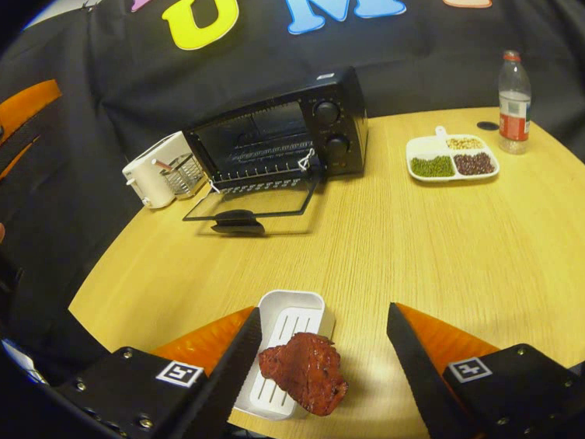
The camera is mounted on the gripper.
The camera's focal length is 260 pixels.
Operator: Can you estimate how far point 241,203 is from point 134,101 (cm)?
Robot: 82 centimetres
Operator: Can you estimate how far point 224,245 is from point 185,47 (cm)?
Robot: 76 centimetres
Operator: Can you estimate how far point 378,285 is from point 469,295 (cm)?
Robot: 10 centimetres
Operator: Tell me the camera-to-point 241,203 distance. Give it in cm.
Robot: 45 centimetres or so.
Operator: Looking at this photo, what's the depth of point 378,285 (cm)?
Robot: I'd say 24 centimetres.
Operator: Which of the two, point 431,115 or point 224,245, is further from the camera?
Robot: Point 431,115 is more distant.
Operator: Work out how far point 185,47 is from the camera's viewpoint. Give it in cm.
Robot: Close to 59 centimetres.
